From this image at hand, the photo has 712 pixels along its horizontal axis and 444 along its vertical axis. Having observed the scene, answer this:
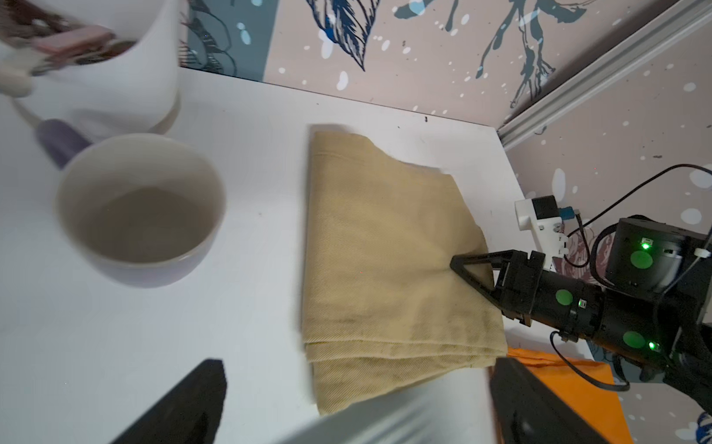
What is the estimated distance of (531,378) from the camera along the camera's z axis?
83mm

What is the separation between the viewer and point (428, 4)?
365 millimetres

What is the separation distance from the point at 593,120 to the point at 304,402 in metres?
0.683

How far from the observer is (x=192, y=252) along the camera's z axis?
0.175 metres

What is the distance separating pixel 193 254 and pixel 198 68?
10.58 inches

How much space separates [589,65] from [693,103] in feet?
0.533

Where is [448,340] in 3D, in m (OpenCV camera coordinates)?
(0.103, 0.122, 0.330)

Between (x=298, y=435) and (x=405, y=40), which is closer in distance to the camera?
(x=298, y=435)

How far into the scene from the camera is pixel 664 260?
233mm

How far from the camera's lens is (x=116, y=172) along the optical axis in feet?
0.628

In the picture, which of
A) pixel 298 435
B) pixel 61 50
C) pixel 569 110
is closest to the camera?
pixel 61 50

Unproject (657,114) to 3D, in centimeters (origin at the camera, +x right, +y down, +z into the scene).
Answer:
(51.9, -17.4, 48.3)

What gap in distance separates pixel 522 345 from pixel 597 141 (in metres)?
0.409

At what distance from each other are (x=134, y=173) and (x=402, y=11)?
348 millimetres

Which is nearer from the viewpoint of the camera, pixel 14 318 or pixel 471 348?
pixel 14 318

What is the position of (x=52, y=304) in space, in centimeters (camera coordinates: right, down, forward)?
(-21.5, 5.4, 21.6)

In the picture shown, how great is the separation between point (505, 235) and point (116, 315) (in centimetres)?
54.2

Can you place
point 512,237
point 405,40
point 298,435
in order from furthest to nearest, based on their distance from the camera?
point 512,237 → point 405,40 → point 298,435

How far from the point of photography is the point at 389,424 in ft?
1.000

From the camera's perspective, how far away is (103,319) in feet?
0.743

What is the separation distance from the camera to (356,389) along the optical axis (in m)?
0.281

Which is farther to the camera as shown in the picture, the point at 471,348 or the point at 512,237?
the point at 512,237

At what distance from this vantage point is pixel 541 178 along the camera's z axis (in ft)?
2.133
